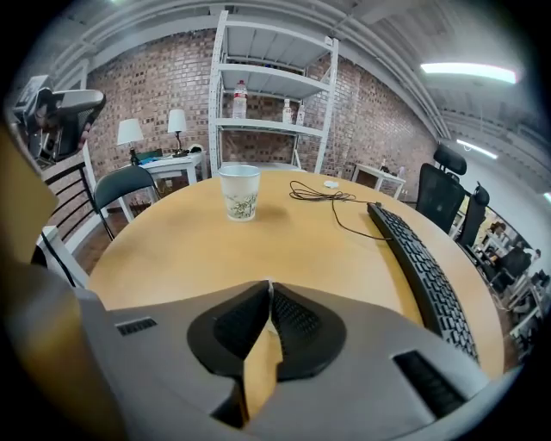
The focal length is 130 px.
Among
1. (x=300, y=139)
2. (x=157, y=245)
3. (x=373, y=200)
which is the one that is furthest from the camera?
(x=300, y=139)

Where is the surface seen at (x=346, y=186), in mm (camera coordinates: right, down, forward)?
(307, -143, 510)

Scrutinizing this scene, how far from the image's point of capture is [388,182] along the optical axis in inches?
87.17

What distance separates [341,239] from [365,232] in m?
0.075

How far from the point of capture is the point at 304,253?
0.180m

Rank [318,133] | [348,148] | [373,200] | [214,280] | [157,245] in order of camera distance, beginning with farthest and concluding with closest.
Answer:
[348,148] → [318,133] → [373,200] → [157,245] → [214,280]

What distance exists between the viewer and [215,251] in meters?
0.169

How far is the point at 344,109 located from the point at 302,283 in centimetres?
217.6

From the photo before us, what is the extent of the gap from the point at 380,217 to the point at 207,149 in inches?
67.39

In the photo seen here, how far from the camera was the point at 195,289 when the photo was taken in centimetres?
11.9

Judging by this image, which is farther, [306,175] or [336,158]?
[336,158]

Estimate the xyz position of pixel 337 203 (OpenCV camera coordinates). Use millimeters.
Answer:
(175, -44, 340)

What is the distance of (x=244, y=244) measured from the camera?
18.6cm

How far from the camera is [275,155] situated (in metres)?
1.539

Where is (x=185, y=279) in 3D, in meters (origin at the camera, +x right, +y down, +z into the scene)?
(-0.105, 0.070, 0.127)

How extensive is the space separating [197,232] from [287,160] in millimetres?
1637

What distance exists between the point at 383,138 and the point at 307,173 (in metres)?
2.336

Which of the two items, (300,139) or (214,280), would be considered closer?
(214,280)

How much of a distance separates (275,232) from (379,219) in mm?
236

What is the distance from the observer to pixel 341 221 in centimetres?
26.2

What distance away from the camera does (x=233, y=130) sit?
4.161ft

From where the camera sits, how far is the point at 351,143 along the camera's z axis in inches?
64.01

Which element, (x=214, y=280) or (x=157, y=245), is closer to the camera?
(x=214, y=280)
